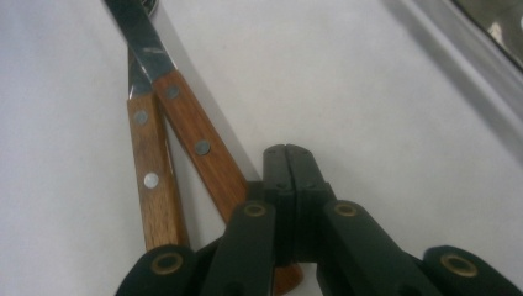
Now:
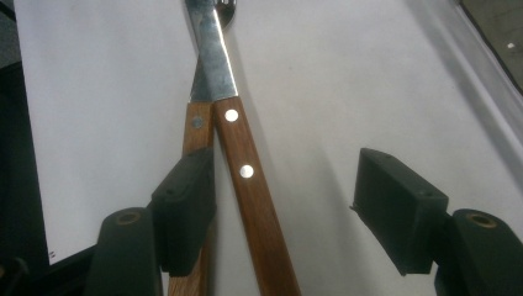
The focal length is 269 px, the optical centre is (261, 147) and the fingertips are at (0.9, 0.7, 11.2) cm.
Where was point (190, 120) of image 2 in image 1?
[133, 117]
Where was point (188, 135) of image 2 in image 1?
[134, 133]
